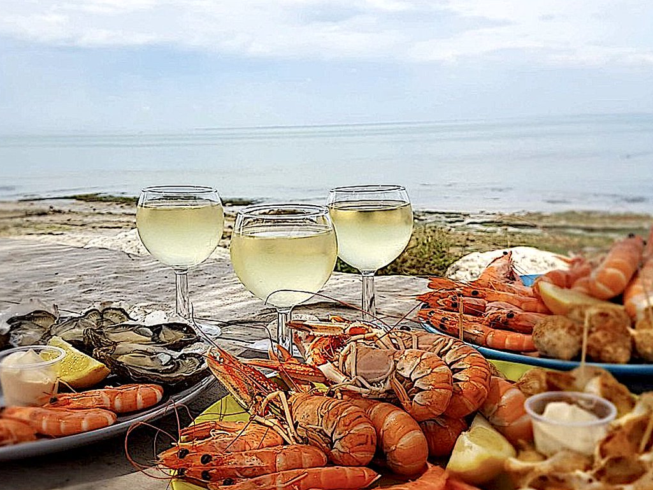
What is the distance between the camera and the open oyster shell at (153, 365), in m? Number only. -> 0.854
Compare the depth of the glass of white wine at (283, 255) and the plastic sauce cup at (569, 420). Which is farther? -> glass of white wine
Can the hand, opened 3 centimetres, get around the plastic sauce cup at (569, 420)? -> no
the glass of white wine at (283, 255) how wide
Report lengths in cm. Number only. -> 8.1
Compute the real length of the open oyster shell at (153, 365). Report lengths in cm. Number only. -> 8.2
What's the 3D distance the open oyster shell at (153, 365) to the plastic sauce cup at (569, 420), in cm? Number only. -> 31.5
